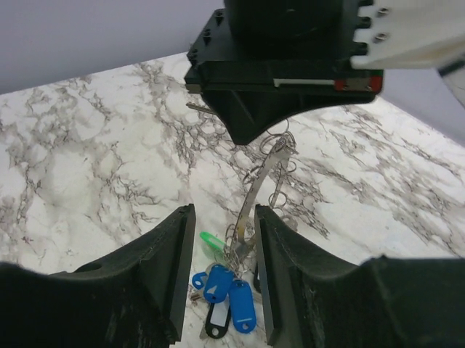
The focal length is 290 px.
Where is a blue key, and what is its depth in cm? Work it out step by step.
Location: (219, 285)
Opposite edges: (210, 302), (225, 266)
Apparent size = √((225 − 210)² + (302 − 266)²) = 39 px
True size ≈ 3.6 cm
Depth = focal length × true size / apparent size = 290 × 3.6 / 39 = 26.8 cm
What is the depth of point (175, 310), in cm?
10.4
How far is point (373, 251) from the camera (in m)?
0.331
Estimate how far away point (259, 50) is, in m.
0.133
